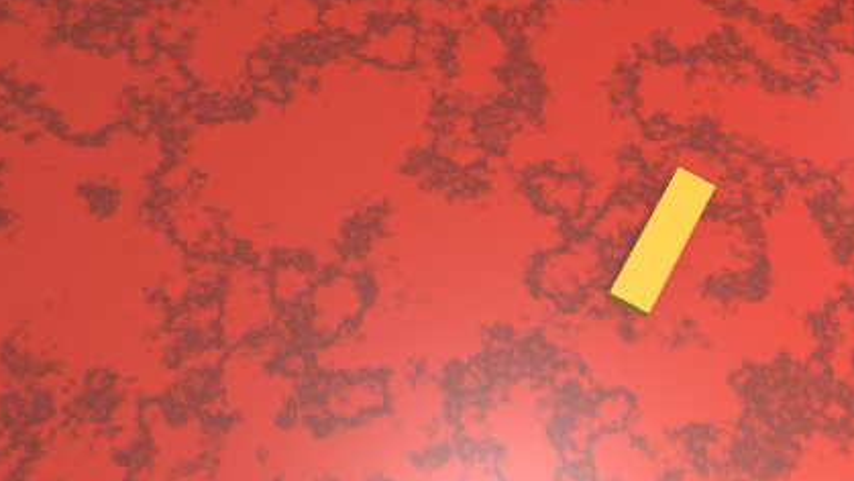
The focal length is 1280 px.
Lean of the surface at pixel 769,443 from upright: 90 degrees
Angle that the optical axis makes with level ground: 63 degrees
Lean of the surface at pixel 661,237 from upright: 90 degrees
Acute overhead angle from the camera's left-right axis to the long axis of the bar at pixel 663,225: 60 degrees
